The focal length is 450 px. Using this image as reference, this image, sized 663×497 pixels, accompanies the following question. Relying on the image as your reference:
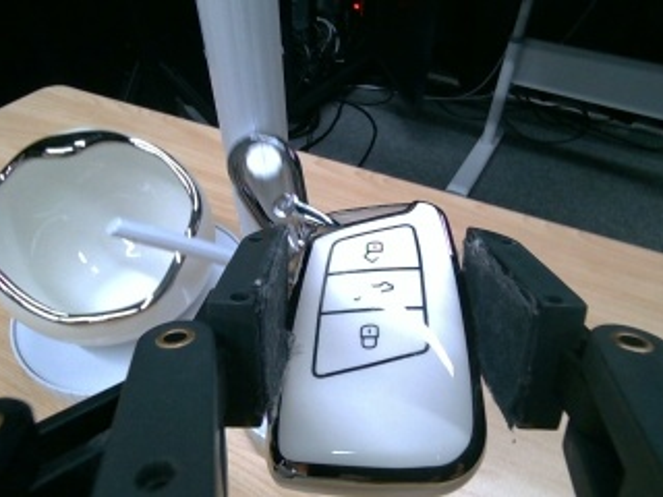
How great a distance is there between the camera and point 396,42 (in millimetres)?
1675

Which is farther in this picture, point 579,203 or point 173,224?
point 579,203

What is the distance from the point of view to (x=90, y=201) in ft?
1.007

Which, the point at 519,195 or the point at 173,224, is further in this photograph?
the point at 519,195

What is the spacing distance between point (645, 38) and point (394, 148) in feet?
2.946

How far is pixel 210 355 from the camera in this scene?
0.220 feet

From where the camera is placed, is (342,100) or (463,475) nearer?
(463,475)

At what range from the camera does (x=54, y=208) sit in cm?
29.2

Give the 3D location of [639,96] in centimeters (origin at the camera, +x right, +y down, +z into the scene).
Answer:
(91.8, -45.4, 131.6)

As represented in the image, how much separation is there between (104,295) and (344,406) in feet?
0.917

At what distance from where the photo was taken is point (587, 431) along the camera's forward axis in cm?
6.9

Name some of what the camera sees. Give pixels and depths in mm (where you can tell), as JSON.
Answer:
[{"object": "ring", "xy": [266, 177]}, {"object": "bowl", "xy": [88, 232], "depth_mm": 316}, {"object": "white key fob", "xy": [376, 342], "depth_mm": 90}]

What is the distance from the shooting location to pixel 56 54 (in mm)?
1172

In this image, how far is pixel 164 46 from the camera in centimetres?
136.1

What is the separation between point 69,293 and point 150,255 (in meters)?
0.056

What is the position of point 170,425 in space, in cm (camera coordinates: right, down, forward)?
(-1.9, 2.1, 5.4)

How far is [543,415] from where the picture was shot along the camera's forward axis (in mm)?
79

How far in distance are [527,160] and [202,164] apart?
1.428 metres
